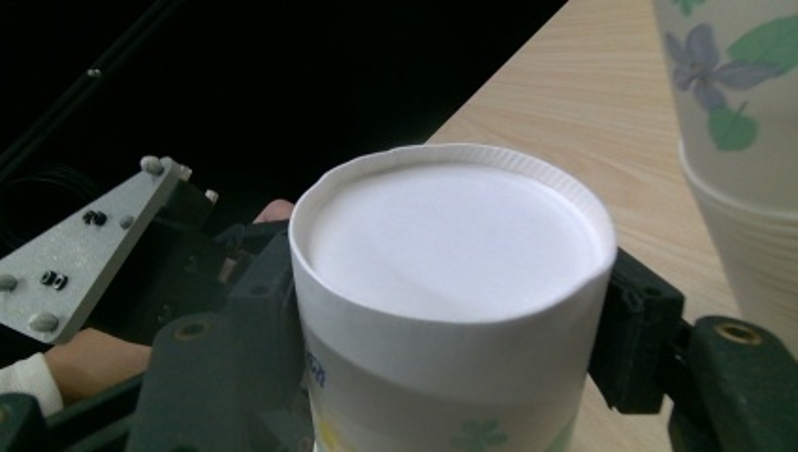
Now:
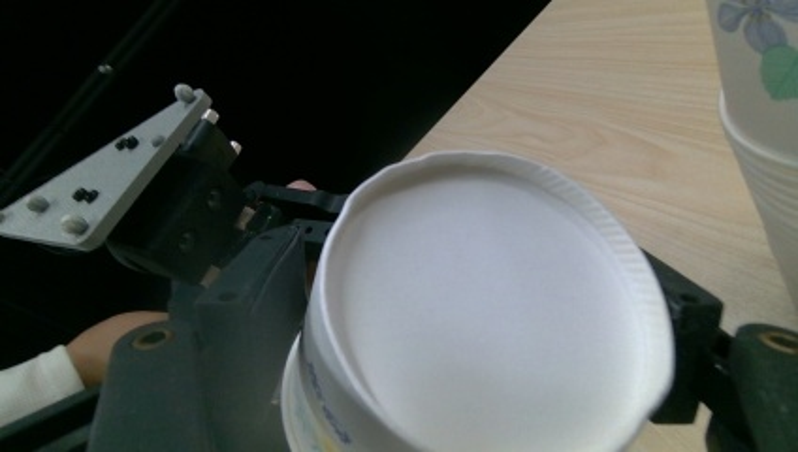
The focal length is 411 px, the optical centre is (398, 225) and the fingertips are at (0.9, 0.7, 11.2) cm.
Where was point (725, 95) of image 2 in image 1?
[683, 141]
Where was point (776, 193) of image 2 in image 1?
[723, 227]
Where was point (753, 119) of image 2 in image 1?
[705, 164]
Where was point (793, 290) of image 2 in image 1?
[745, 314]
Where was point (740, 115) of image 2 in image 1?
[694, 160]
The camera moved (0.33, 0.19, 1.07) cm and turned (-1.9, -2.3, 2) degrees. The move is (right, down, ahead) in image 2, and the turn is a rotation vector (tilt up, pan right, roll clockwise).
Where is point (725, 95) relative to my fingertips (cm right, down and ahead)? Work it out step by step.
Same point in image 1: (683, 141)
Lens distortion: small
Corrected for the turn = (683, 141) rotated by (1.9, 2.3, -2) degrees = (707, 113)
Parallax in x = 707 - 725 = -18 px
Pixels from centre = 707 - 398 = 309 px
Depth = (focal length * move right - pixels from centre * move ahead) / parallax = (411 * 0.33 - 309 * 1.07) / (-18) = (135.63 - 330.63) / (-18) = -195 / (-18) = 10.8 cm
Right of the camera = (x - centre x) * depth / focal length = (725 - 398) * 10.8 / 411 = 8.6 cm
Down from the camera = (y - centre y) * depth / focal length = (95 - 225) * 10.8 / 411 = -3.4 cm
From the fingertips = (right, down, depth) - fingertips = (8.6, -3.4, 10.8) - (0.9, 0.7, 11.2) = (7.7, -4.1, -0.4) cm
Between the fingers? no
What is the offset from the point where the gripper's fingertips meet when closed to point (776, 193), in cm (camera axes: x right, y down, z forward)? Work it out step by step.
Same point in image 1: (723, 227)
Lens distortion: small
Corrected for the turn = (723, 227) rotated by (1.9, 2.3, -2) degrees = (751, 201)
Parallax in x = 751 - 776 = -25 px
Pixels from centre = 751 - 398 = 353 px
Depth = (focal length * move right - pixels from centre * move ahead) / parallax = (411 * 0.33 - 353 * 1.07) / (-25) = (135.63 - 377.71) / (-25) = -242.08 / (-25) = 9.7 cm
Right of the camera = (x - centre x) * depth / focal length = (776 - 398) * 9.7 / 411 = 8.9 cm
Down from the camera = (y - centre y) * depth / focal length = (193 - 225) * 9.7 / 411 = -0.8 cm
From the fingertips = (right, down, depth) - fingertips = (8.9, -0.8, 9.7) - (0.9, 0.7, 11.2) = (8.0, -1.5, -1.5) cm
Between the fingers? no
